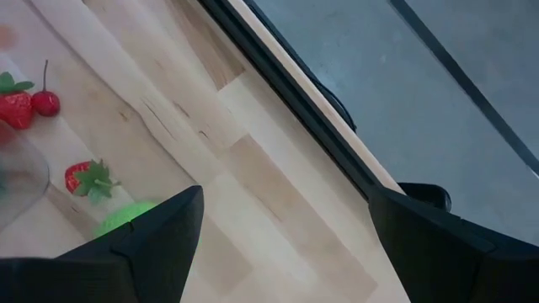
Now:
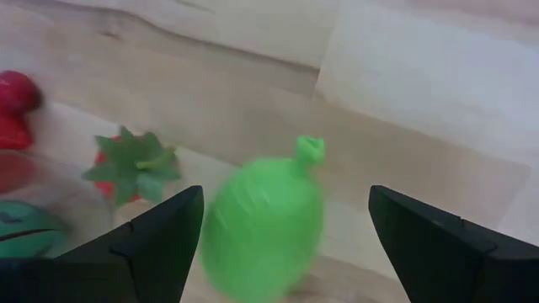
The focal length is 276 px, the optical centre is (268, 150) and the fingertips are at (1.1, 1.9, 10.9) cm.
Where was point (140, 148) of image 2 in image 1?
[102, 174]
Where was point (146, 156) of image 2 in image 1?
[101, 178]
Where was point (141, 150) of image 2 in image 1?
[101, 175]
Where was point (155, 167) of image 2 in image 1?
[103, 186]
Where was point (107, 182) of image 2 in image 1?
[78, 181]
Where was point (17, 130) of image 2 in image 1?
[28, 120]
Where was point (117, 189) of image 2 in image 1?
[79, 187]
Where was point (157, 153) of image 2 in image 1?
[106, 180]
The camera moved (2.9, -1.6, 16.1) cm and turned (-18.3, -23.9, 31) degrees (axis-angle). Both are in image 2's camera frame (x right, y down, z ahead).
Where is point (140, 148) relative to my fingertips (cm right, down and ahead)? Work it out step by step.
In image 1: (102, 174)
Lens distortion: small
With the camera's turn undone = (102, 174) rotated by (18.3, 23.9, -31) degrees = (239, 133)
Shift in x = 239 - 140 = 99 px
Pixels from centre = 239 - 268 = -29 px
Depth = (focal length * move right - pixels from centre * move ahead) / shift = (276 * 2.9 - (-29) * 16.1) / 99 = (800.4 - (-466.9)) / 99 = 1267.3 / 99 = 12.8 cm
Right of the camera = (x - centre x) * depth / focal length = (140 - 268) * 12.8 / 276 = -5.9 cm
Down from the camera = (y - centre y) * depth / focal length = (148 - 150) * 12.8 / 276 = -0.1 cm
From the fingertips = (right, down, depth) - fingertips = (-5.9, -0.1, 12.8) - (1.1, 1.9, 10.9) = (-7.0, -2.0, 1.9) cm
Would closing now pinch that exact spot? no
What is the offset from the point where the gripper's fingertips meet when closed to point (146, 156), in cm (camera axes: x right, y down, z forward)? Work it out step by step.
In image 1: (101, 178)
Lens distortion: small
With the camera's turn undone = (101, 178) rotated by (18.3, 23.9, -31) degrees = (240, 137)
Shift in x = 240 - 146 = 94 px
Pixels from centre = 240 - 268 = -28 px
Depth = (focal length * move right - pixels from centre * move ahead) / shift = (276 * 2.9 - (-28) * 16.1) / 94 = (800.4 - (-450.8)) / 94 = 1251.2 / 94 = 13.3 cm
Right of the camera = (x - centre x) * depth / focal length = (146 - 268) * 13.3 / 276 = -5.9 cm
Down from the camera = (y - centre y) * depth / focal length = (156 - 150) * 13.3 / 276 = 0.3 cm
From the fingertips = (right, down, depth) - fingertips = (-5.9, 0.3, 13.3) - (1.1, 1.9, 10.9) = (-7.0, -1.6, 2.4) cm
Would closing now pinch that exact spot? no
